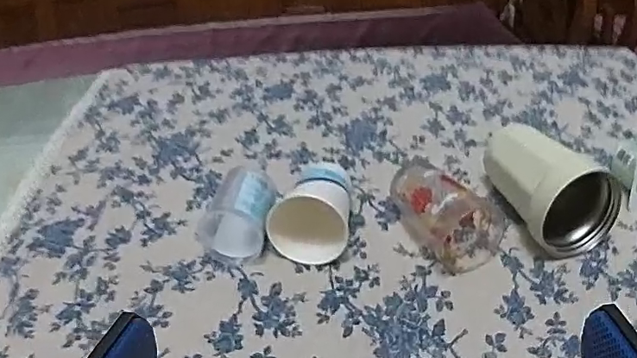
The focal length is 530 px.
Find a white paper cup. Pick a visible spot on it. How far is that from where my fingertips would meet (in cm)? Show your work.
Where the fingertips would meet: at (369, 303), depth ≈ 13.1 cm
White paper cup: at (306, 226), depth ≈ 44.9 cm
Forward = object depth − fingertip depth = 44.9 − 13.1 = 31.8 cm
Right of the fingertips ≈ -5.4 cm
Down from the fingertips ≈ 1.8 cm
Straight-line distance = √(forward² + right² + down²) = √(31.8² + (-5.4)² + 1.8²) = 32.3 cm
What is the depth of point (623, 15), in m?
1.093
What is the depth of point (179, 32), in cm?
137.1
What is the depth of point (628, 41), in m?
1.027
